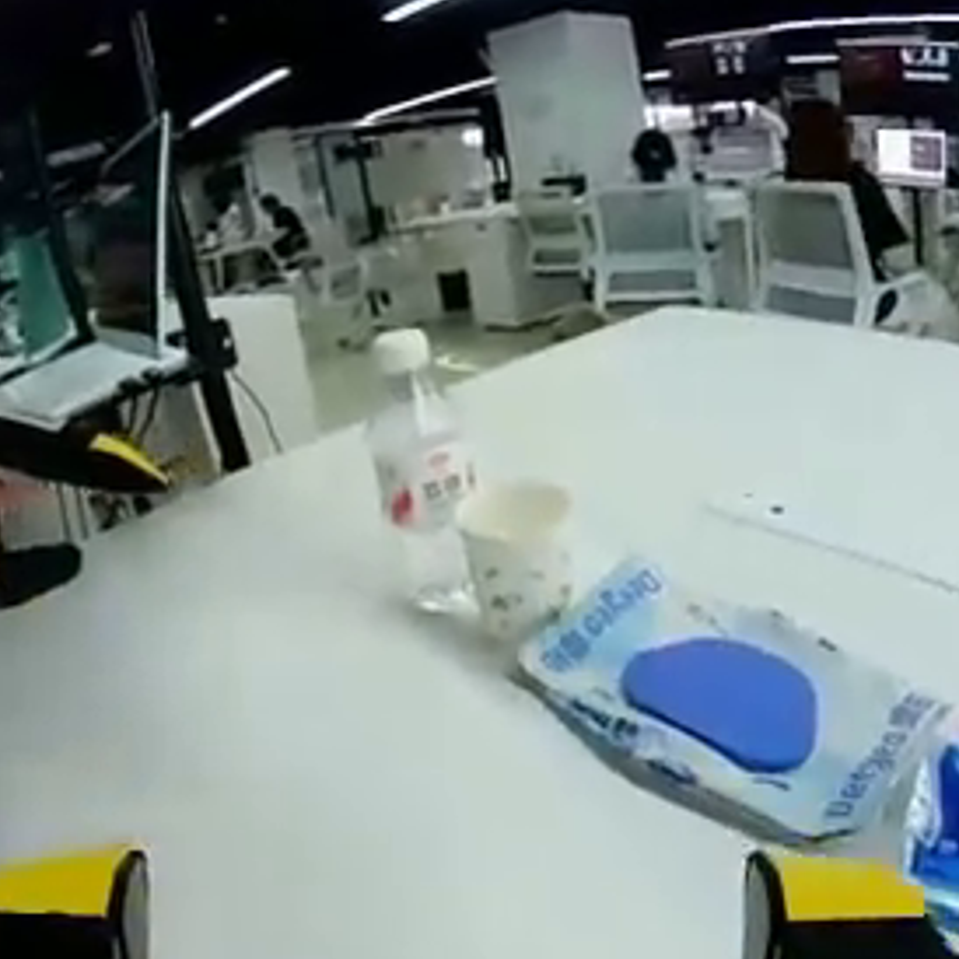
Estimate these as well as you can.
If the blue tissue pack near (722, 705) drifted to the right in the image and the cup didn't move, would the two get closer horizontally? no
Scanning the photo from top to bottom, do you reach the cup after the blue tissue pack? no
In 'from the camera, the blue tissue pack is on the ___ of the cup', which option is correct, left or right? right
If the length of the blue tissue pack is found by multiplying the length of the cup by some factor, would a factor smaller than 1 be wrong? yes
